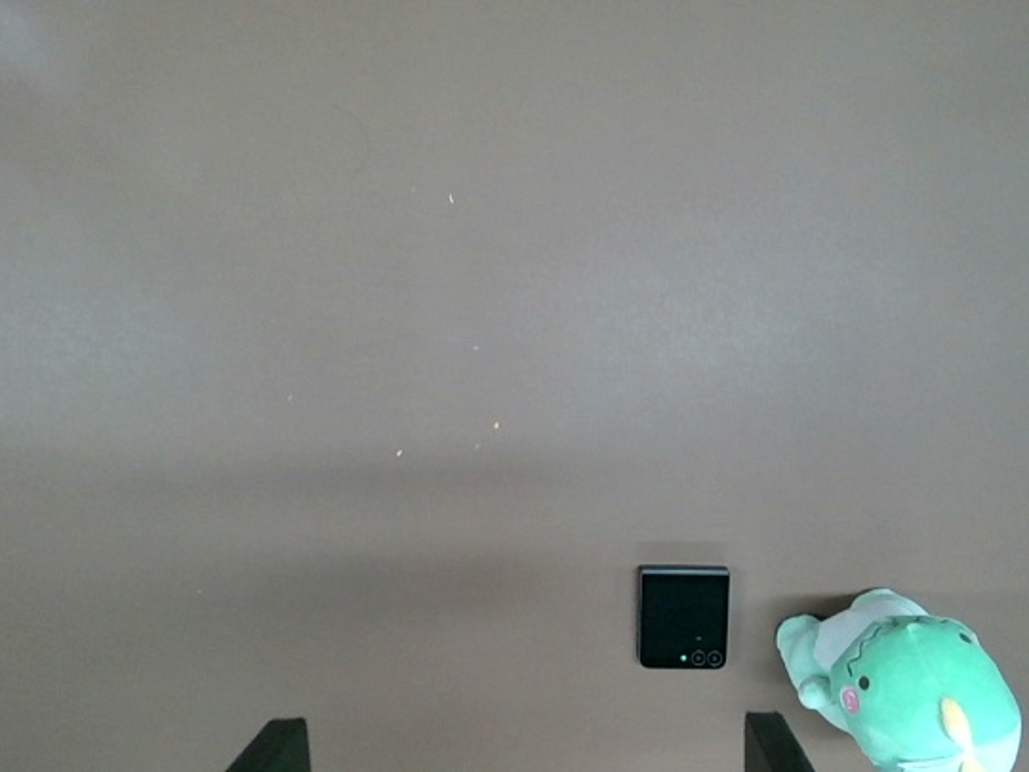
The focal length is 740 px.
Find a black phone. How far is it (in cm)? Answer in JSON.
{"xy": [683, 599], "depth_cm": 58.6}
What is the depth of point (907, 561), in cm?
59.2
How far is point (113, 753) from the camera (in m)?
0.63
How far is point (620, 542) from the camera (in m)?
0.60
